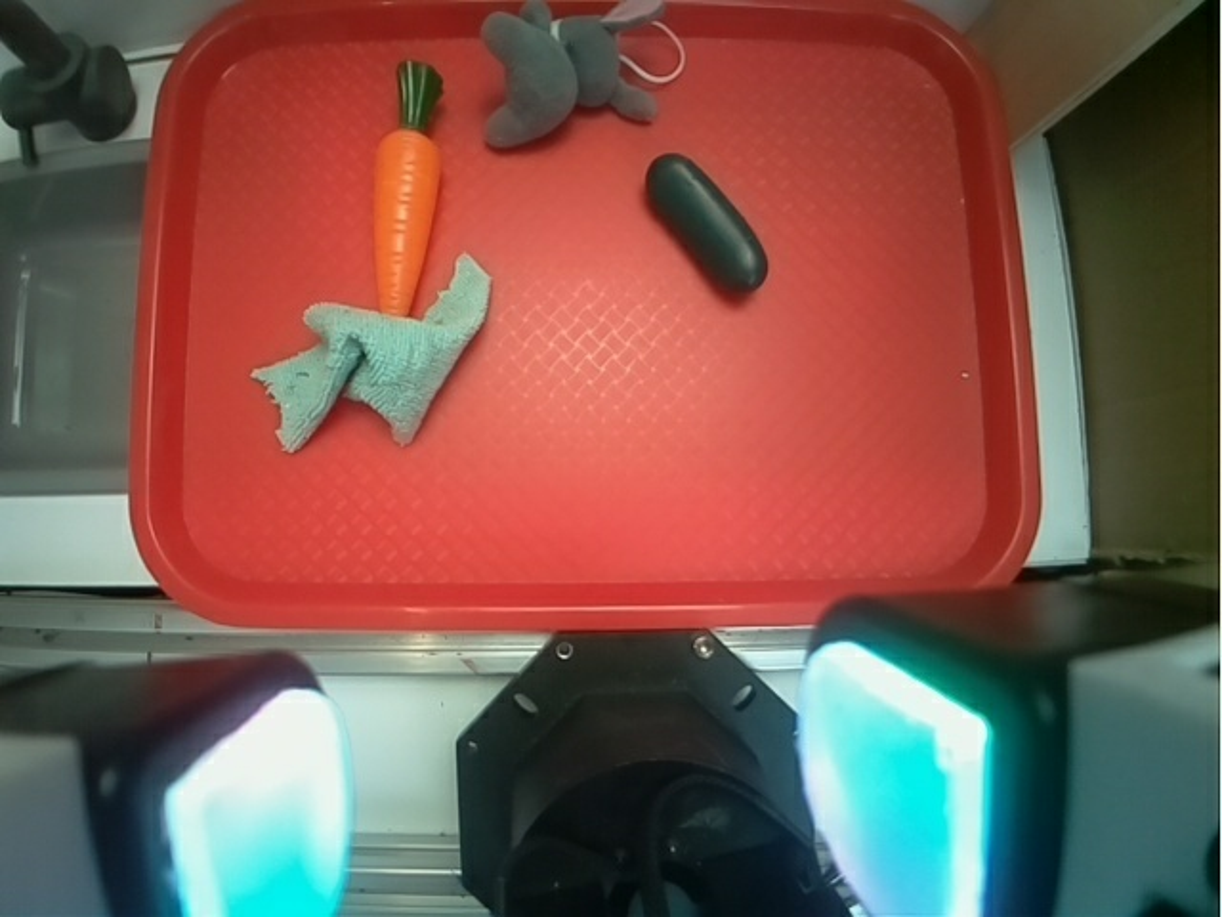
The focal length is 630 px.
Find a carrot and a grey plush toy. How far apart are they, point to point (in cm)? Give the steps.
Carrot: pixel (409, 161), depth ≈ 27.6 cm
Grey plush toy: pixel (562, 62), depth ≈ 26.4 cm
Offset in the image plane ≈ 7.8 cm
Depth offset = 27.6 - 26.4 = 1.2 cm
Straight-line distance = √(offset in the image plane² + depth offset²) = √(7.8² + 1.2²) = 7.9 cm
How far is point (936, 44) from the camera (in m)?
0.299
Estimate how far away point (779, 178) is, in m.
0.300
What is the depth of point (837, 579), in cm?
28.9
